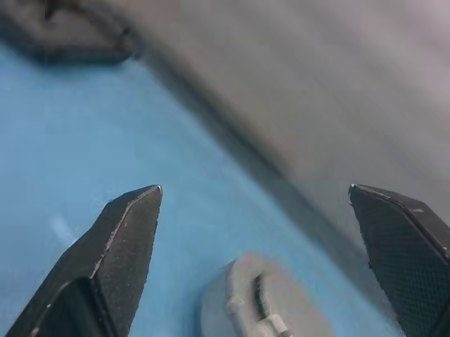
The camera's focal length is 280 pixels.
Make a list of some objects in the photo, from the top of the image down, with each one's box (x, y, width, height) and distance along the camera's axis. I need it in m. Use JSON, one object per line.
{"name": "black plastic object", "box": [349, 185, 101, 152], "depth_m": 0.071}
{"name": "black plastic object", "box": [6, 186, 156, 151], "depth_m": 0.058}

